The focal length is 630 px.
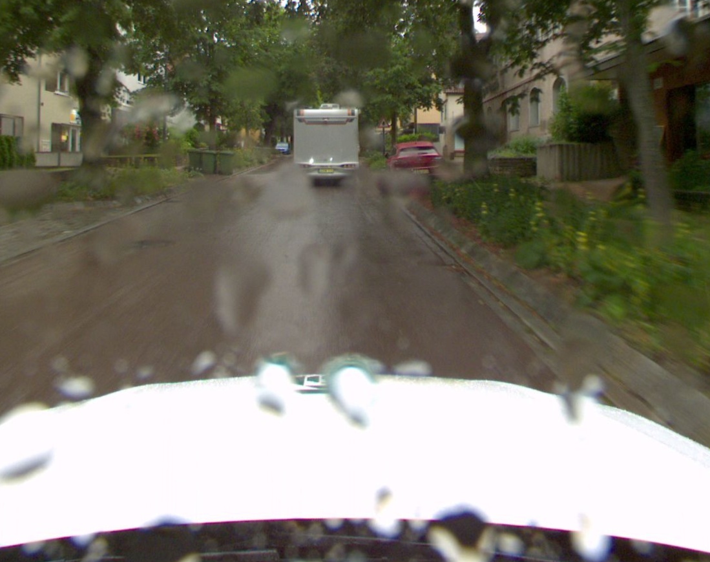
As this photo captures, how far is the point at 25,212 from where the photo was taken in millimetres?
12881

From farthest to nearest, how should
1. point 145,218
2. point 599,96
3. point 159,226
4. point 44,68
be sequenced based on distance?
point 44,68, point 599,96, point 145,218, point 159,226

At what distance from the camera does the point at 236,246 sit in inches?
365

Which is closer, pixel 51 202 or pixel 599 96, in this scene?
pixel 51 202

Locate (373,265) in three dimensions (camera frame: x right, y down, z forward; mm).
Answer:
(202, -219, 7987)

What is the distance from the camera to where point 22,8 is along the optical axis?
1190cm

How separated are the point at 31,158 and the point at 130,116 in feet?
61.7

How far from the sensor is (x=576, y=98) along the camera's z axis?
1944 centimetres

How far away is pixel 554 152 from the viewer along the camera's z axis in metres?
19.6

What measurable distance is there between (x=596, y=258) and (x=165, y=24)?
13.6 metres

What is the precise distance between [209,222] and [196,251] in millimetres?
3105

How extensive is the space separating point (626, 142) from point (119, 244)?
50.8 feet

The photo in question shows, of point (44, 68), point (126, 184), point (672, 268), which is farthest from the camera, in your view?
point (44, 68)

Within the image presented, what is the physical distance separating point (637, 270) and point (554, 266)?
1.57m

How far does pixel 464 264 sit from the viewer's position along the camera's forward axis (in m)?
8.07

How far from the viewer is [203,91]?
1048 inches

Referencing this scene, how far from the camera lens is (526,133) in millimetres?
28826

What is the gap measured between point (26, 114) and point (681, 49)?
2751 centimetres

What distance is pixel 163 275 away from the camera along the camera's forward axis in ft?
24.2

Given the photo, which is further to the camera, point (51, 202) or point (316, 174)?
point (316, 174)

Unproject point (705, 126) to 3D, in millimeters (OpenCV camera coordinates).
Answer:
(8907, -3937, 16192)

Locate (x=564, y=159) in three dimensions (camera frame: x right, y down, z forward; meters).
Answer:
(6.39, -3.71, 19.38)

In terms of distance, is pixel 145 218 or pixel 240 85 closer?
pixel 145 218
